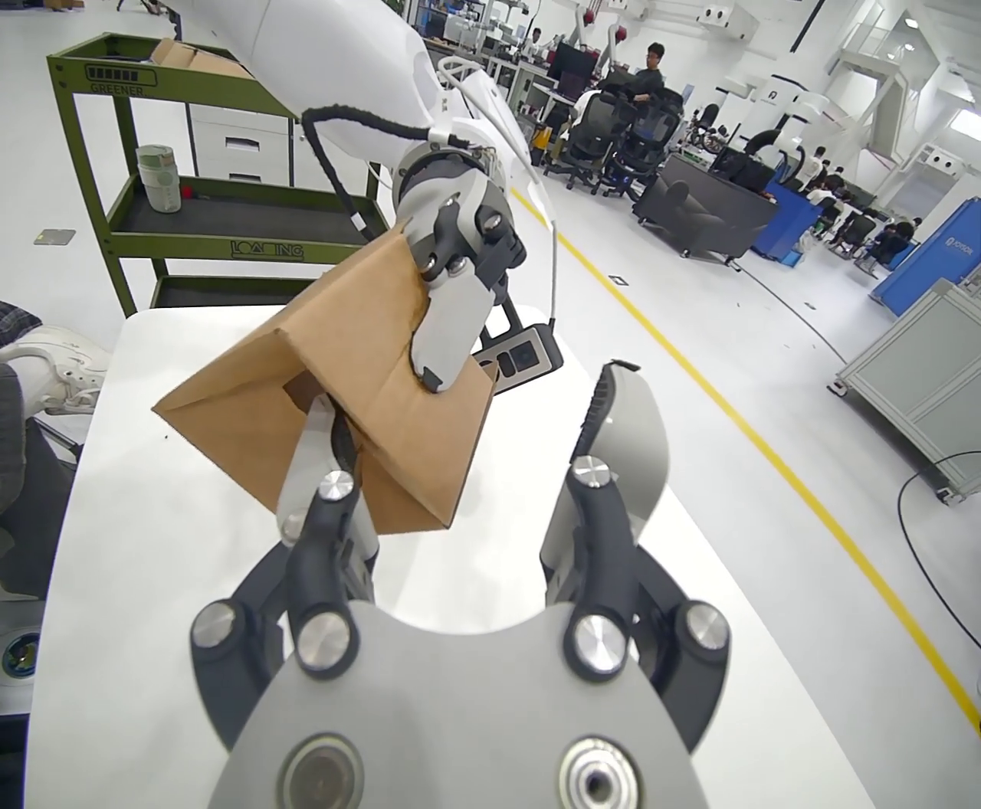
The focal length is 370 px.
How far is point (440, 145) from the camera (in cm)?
21.1
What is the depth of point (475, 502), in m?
0.375
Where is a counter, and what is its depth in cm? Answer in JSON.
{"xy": [152, 535], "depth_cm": 28.4}
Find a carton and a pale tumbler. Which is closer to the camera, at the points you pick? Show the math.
Carton: at (346, 381), depth ≈ 10.7 cm
Pale tumbler: at (155, 179), depth ≈ 72.9 cm
Comparison: 10.7 < 72.9
Closer: carton
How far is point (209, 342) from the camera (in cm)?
42.2
